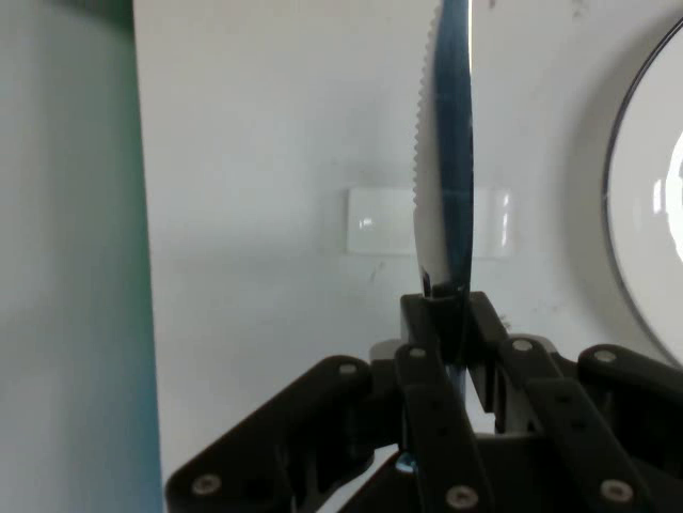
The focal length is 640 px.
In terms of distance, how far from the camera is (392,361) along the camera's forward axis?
155 mm

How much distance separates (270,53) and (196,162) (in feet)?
0.221

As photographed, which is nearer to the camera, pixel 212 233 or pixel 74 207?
pixel 212 233

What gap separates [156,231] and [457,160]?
0.221 meters

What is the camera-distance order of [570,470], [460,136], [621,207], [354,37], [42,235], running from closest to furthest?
[570,470] < [460,136] < [621,207] < [354,37] < [42,235]

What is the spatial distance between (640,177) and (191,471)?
0.229 meters

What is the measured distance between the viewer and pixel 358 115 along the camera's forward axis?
314 millimetres

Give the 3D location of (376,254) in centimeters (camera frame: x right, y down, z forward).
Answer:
(1.7, 0.0, 31.5)

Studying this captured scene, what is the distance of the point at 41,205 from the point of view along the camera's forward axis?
0.424 meters

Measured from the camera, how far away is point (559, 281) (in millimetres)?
295

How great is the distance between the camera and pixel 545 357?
14.6cm

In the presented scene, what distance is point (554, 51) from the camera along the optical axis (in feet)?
0.948

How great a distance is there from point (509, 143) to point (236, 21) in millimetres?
148

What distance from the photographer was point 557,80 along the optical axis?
28.9 cm

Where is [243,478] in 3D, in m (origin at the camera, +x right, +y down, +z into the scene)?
(-0.016, 0.036, 0.106)

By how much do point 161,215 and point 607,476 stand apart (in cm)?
29.0

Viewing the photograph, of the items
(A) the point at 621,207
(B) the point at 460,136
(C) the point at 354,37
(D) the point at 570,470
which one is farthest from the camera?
(C) the point at 354,37

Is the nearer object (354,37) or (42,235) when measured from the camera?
(354,37)

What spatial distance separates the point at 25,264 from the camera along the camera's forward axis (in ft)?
1.324

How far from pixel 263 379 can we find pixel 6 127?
234mm

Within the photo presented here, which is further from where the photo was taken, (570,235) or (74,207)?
(74,207)

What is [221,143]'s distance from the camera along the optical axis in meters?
0.333

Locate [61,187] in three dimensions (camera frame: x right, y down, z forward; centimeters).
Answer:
(-18.9, -4.6, 43.9)
